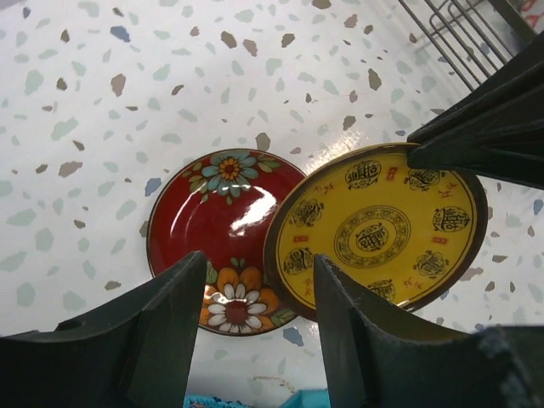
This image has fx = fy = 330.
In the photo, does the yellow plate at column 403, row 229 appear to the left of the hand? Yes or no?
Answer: no
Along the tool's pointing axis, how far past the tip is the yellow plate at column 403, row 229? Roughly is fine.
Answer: That'd be 6 cm.
